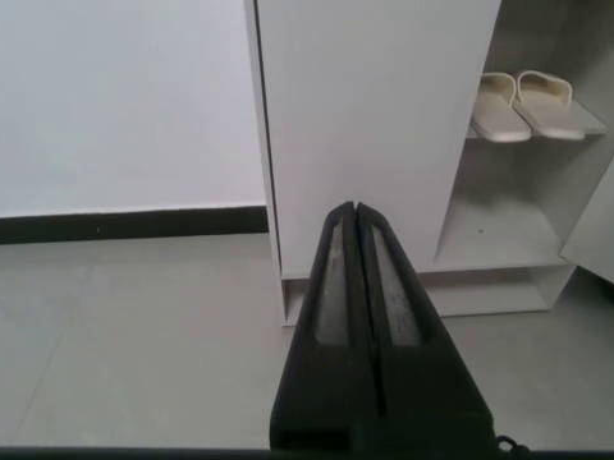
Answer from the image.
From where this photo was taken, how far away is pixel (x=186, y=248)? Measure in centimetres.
95.3
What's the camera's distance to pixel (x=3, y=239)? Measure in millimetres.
957
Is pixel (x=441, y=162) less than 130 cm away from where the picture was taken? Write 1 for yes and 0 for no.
1
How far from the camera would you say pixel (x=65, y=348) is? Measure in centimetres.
79.6
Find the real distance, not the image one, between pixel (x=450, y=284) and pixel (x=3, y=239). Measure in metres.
0.995
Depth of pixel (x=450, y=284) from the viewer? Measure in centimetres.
85.3
